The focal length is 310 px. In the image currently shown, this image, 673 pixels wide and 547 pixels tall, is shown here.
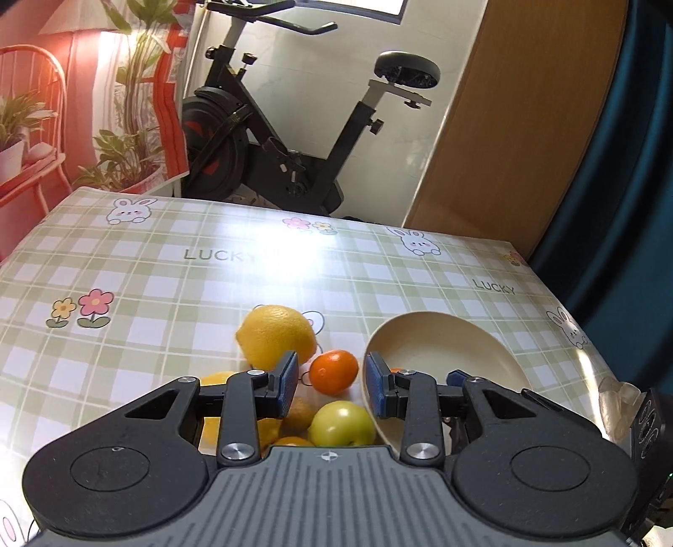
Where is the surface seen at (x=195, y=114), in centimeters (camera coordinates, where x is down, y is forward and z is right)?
(-66.1, 101.6, -52.0)

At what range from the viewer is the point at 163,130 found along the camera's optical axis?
926 millimetres

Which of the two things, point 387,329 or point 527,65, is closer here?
point 387,329

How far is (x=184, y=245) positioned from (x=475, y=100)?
602mm

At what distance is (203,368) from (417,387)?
0.680ft

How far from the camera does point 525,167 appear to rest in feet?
1.801

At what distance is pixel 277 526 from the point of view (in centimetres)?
4.0

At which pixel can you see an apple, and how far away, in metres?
(343,423), 0.196 metres

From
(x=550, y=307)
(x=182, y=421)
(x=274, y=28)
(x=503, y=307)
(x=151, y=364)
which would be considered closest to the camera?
(x=182, y=421)

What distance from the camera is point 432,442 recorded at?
0.064 metres

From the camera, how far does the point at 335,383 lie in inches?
9.60

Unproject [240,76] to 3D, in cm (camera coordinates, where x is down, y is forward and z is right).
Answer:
(-75.0, 92.7, -32.0)

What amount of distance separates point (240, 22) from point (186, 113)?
42.3 centimetres

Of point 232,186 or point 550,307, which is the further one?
point 232,186

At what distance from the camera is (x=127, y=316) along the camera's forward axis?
0.262 metres

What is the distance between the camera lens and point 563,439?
52mm

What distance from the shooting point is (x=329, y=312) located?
1.107 feet

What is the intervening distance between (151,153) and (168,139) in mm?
96
